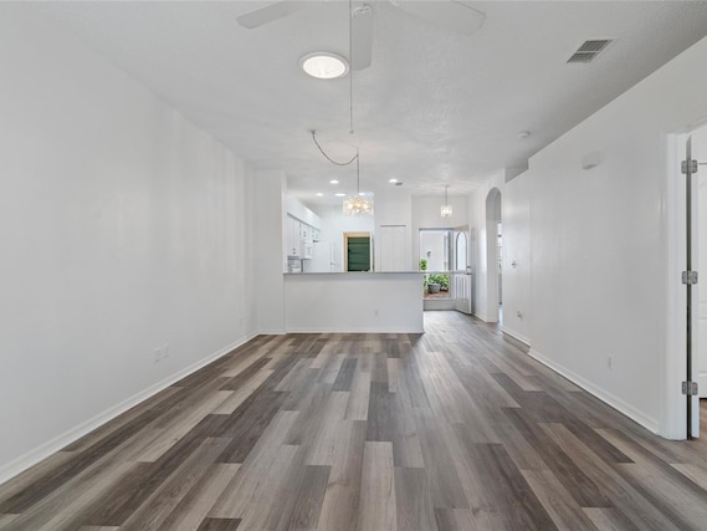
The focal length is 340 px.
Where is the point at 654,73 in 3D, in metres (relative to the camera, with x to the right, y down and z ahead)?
(2.13, -1.35, 2.32)

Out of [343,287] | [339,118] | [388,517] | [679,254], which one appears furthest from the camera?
[343,287]

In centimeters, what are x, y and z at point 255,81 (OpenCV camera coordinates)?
(-86, -162, 305)

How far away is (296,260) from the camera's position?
7554 mm

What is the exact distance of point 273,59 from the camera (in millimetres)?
2707

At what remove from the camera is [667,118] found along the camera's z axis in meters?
2.21

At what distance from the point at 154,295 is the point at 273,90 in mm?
2218

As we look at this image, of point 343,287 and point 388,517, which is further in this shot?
point 343,287

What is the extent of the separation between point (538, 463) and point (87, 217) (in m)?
3.45

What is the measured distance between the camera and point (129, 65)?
2.83m

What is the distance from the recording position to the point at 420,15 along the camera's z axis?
1778 mm

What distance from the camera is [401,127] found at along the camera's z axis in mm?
4048

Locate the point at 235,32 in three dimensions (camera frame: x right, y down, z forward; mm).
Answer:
(-817, -1620, 2419)

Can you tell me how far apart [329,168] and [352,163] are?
47 centimetres

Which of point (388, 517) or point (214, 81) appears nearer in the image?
point (388, 517)

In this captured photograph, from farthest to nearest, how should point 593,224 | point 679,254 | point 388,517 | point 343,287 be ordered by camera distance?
point 343,287 > point 593,224 > point 679,254 > point 388,517

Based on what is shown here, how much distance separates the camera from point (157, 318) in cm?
334

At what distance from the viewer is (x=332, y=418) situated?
105 inches

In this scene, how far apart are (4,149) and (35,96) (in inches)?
17.2

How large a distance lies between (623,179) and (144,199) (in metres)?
4.07

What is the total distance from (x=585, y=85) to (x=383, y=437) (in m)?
3.51

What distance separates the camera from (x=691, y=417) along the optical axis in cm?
221

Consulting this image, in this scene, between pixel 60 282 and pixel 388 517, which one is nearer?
pixel 388 517
